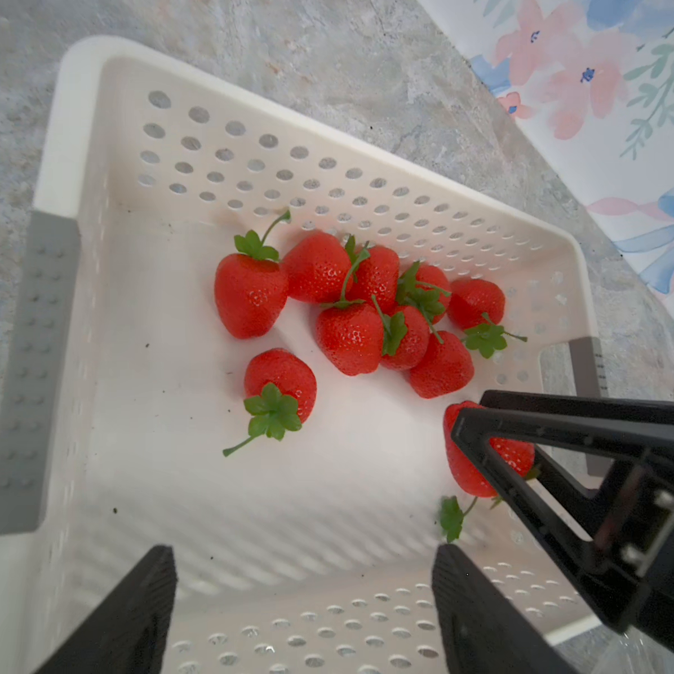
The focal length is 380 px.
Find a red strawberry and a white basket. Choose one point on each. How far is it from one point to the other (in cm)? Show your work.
Red strawberry: at (440, 374), depth ~ 24.2 cm
White basket: at (301, 531), depth ~ 20.9 cm
Difference across the image ~ 11.9 cm
Depth difference = 24.2 - 20.9 = 3.3 cm
Distance = sqrt(difference across the image**2 + depth difference**2) = sqrt(11.9**2 + 3.3**2) = 12.3 cm
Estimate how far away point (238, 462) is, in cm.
20.0
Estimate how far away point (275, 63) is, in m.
0.268
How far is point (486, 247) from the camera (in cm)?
24.8
